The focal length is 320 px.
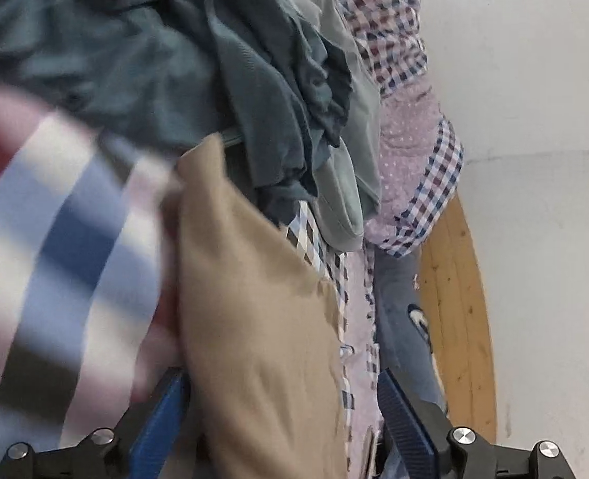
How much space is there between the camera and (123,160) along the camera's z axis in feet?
0.418

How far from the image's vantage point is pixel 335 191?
0.425m

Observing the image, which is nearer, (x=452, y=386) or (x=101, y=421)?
(x=101, y=421)

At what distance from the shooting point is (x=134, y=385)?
0.095 m

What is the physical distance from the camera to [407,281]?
0.979 metres

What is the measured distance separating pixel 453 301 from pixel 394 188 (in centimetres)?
58.9

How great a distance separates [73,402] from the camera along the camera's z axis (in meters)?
0.071

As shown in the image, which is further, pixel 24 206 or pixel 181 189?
pixel 181 189

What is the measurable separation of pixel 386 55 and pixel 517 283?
100.6 centimetres

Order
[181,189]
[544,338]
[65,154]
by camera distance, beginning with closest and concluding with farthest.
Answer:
[65,154], [181,189], [544,338]

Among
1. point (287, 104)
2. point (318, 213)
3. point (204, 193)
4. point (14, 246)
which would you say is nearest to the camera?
point (14, 246)

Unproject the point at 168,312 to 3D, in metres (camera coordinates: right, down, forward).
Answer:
(-0.053, 0.029, 0.122)

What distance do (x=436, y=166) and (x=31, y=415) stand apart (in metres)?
0.947

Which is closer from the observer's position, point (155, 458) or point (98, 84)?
point (155, 458)

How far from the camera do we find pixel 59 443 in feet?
0.202

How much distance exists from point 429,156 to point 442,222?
1.861ft

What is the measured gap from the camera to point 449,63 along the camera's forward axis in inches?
42.29

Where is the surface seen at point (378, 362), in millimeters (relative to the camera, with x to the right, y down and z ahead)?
(217, 305, 744)

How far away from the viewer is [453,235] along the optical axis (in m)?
1.255

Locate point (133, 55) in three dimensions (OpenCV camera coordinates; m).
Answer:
(-0.074, -0.092, 0.120)

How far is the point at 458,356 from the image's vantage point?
982 millimetres

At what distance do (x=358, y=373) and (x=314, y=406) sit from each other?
350 mm

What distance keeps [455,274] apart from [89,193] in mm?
1292
